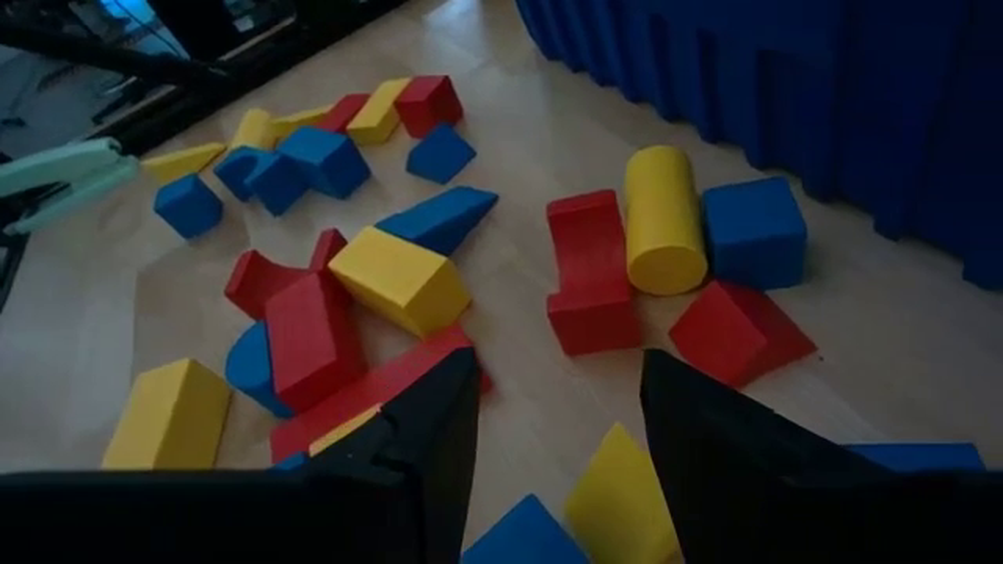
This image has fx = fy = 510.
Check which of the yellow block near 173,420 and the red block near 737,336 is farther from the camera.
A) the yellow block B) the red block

A

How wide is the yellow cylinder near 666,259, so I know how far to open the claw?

2.7 centimeters

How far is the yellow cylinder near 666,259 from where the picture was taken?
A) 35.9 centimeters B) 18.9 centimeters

B

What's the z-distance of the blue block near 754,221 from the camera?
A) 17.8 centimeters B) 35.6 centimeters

A

